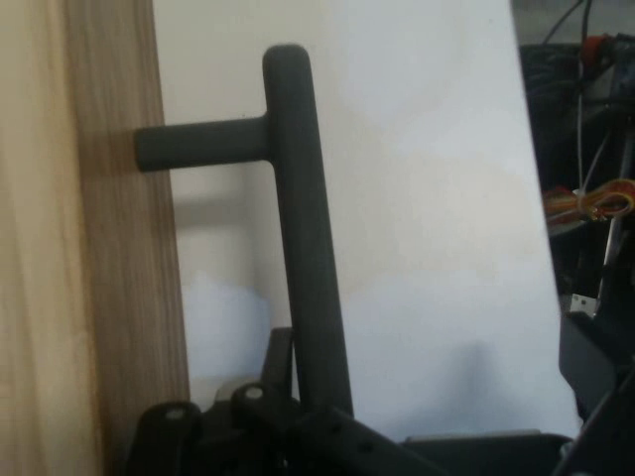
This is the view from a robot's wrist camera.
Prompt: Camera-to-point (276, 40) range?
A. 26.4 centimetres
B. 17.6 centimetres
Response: A. 26.4 centimetres

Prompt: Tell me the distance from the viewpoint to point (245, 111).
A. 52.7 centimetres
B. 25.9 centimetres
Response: B. 25.9 centimetres

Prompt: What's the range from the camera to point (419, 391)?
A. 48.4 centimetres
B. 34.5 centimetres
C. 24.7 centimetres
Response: C. 24.7 centimetres

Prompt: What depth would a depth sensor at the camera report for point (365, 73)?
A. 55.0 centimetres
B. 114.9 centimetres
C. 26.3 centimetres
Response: C. 26.3 centimetres

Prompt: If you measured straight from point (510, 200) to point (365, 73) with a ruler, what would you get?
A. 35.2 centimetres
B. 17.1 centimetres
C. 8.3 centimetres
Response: C. 8.3 centimetres

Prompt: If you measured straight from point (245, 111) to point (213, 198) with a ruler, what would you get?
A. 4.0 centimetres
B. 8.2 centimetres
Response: A. 4.0 centimetres

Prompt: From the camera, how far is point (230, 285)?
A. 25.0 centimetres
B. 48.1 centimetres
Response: A. 25.0 centimetres

